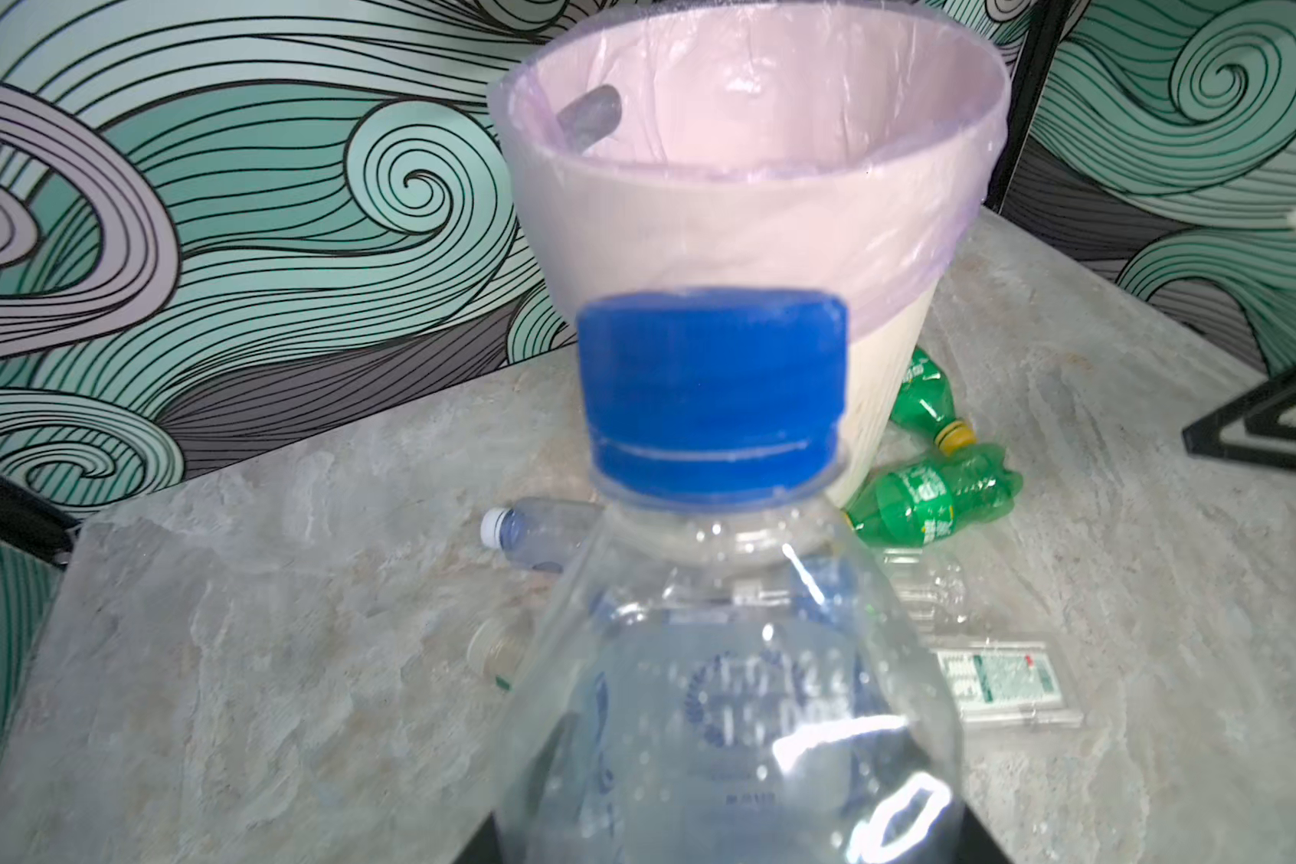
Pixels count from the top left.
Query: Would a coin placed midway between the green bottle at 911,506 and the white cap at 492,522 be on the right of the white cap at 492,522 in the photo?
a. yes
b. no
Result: a
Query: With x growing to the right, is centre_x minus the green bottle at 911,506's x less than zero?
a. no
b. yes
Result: b
